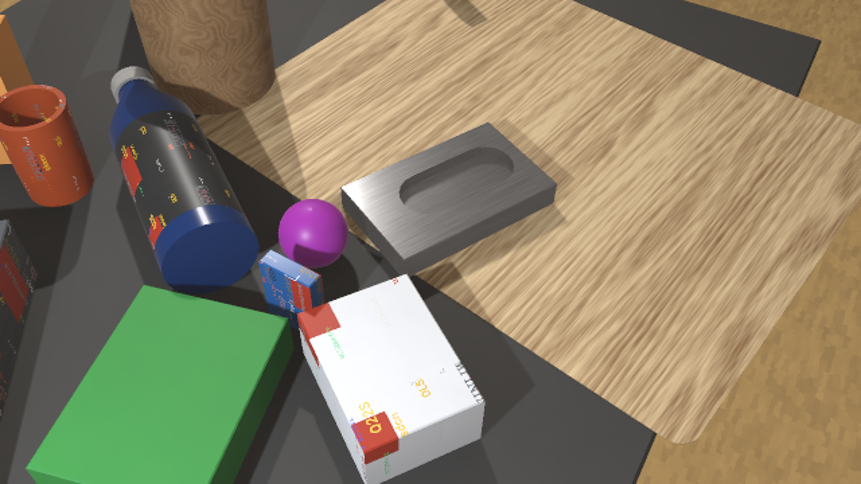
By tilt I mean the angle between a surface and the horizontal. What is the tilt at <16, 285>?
about 90°
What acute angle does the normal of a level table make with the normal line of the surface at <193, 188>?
about 8°
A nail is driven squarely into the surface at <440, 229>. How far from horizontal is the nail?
about 90°
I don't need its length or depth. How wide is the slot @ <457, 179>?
about 0.04 m
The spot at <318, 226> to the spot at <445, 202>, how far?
about 0.10 m
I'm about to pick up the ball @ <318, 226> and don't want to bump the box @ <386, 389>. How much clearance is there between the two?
about 0.05 m
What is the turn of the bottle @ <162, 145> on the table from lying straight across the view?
about 63°
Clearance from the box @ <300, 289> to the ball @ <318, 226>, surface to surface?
about 0.02 m
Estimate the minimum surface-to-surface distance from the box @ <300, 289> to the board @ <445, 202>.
about 0.06 m
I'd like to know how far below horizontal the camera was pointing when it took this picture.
about 48°
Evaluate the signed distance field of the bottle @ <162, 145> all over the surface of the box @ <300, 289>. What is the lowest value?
about 0.03 m
